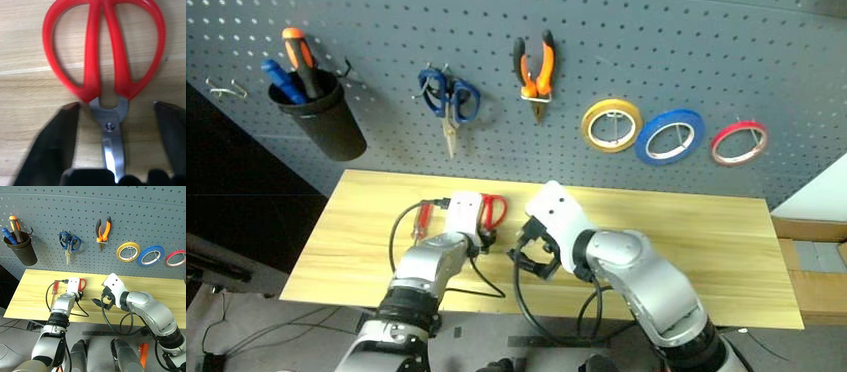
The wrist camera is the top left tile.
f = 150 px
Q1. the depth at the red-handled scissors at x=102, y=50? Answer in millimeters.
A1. 114mm

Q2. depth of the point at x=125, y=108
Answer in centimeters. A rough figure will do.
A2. 10cm

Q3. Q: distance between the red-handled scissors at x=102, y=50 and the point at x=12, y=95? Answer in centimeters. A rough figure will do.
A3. 8cm

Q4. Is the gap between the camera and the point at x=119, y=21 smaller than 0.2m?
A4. Yep

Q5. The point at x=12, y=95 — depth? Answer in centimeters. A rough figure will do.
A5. 12cm

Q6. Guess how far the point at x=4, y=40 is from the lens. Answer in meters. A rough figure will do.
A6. 0.13m

